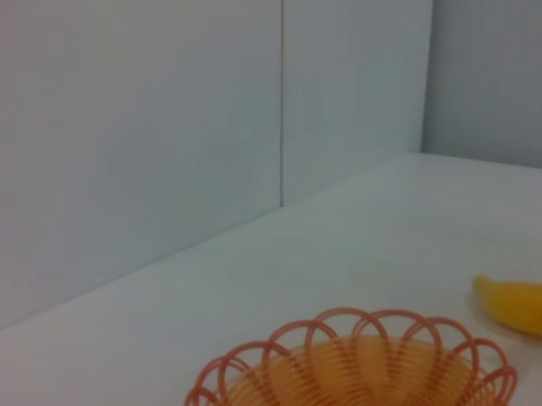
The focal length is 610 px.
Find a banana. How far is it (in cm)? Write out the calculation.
Pixel: (524, 303)
Opposite edges: (512, 328), (519, 282)
Apparent size = sqrt((519 - 512)**2 + (328 - 282)**2) = 47 px
Real size ~ 3.4 cm
Depth = focal length * real size / apparent size = 610 * 3.4 / 47 = 44.1 cm
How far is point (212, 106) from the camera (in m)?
0.558
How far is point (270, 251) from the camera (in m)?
0.572
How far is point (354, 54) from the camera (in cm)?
72.9
